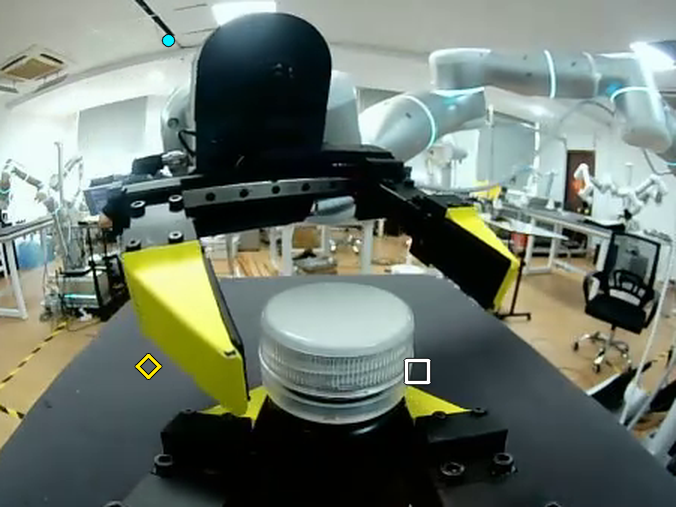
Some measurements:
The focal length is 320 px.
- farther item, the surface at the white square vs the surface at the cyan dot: surface at the cyan dot
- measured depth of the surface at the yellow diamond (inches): 13.5
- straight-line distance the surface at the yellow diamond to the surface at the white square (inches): 13.9
